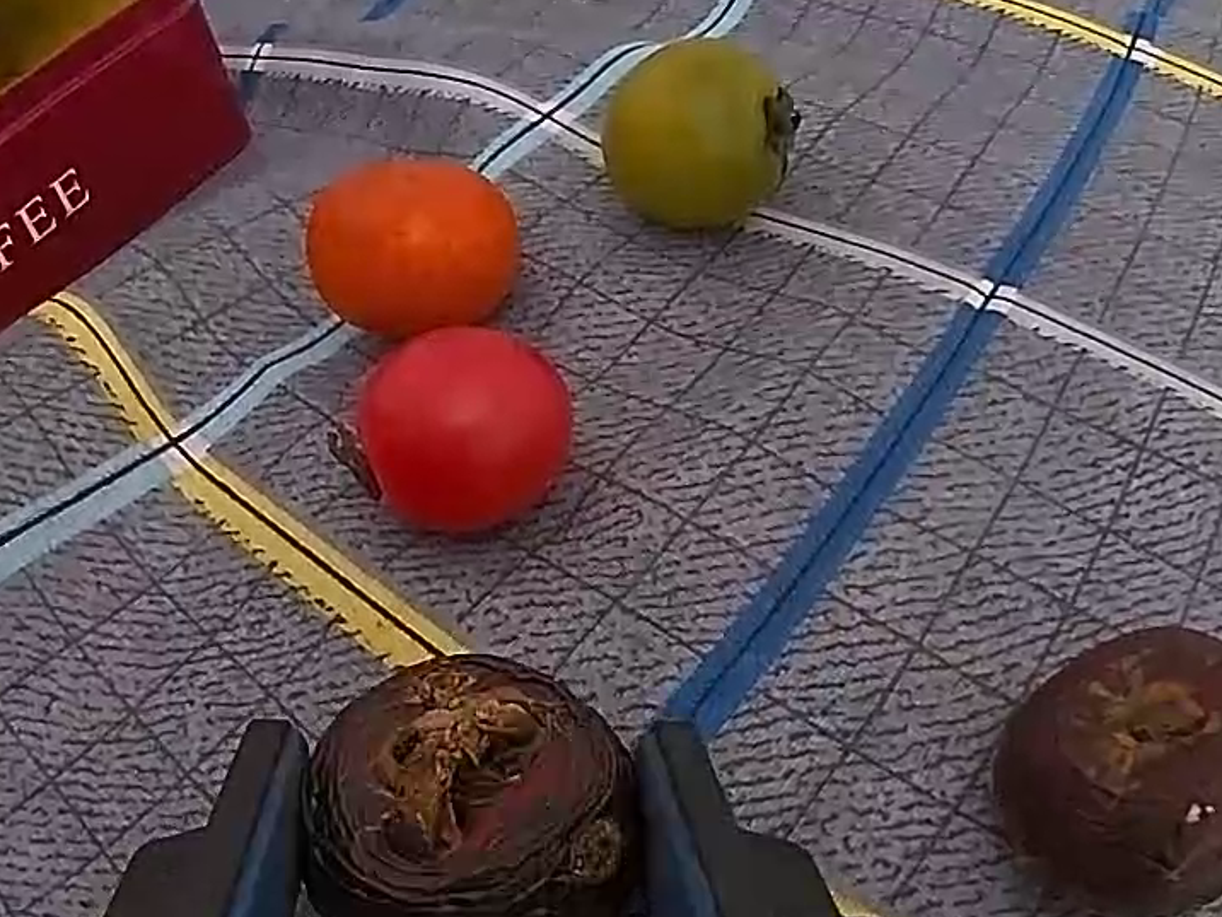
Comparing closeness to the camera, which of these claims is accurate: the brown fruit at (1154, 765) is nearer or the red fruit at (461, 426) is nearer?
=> the brown fruit is nearer
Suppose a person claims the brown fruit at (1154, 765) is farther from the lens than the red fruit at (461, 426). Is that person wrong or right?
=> wrong
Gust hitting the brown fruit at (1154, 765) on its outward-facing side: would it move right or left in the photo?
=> left
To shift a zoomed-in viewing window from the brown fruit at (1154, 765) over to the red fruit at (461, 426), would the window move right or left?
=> left
